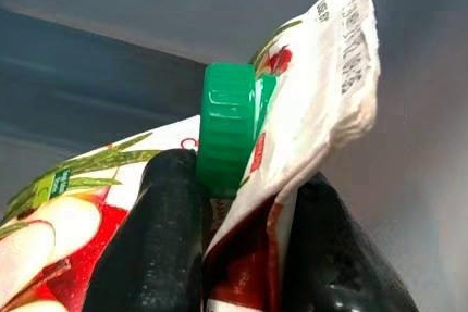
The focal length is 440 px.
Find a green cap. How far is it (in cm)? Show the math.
Location: (234, 99)
Endpoints: (225, 197), (241, 64)
Span in pixels = √((241 − 225)² + (197 − 64)²) = 134 px
Physical span ≈ 2.6 cm
Distance from the camera = focal length × physical span ÷ span in pixels = 440 × 2.6 ÷ 134 = 8.5 cm
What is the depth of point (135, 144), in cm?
11.9
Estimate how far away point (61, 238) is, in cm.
9.6
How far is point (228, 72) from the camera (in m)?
0.085
